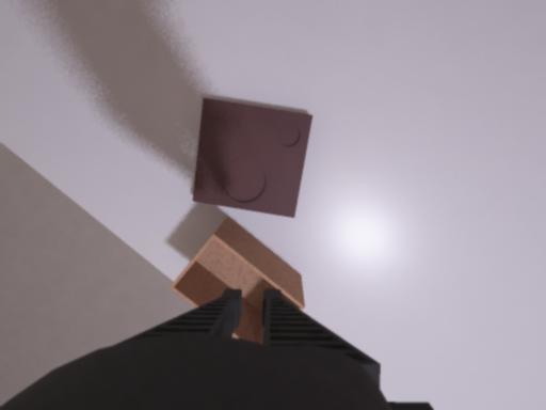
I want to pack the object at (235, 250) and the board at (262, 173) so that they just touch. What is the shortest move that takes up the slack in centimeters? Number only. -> 1.2
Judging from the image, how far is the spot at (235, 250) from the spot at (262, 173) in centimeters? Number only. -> 7.8
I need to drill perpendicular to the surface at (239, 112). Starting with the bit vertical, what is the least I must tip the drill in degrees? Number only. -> 0
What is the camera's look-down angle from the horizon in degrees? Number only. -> 78
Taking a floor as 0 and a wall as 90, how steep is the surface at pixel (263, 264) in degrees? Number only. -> 90
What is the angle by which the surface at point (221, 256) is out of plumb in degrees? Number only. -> 90
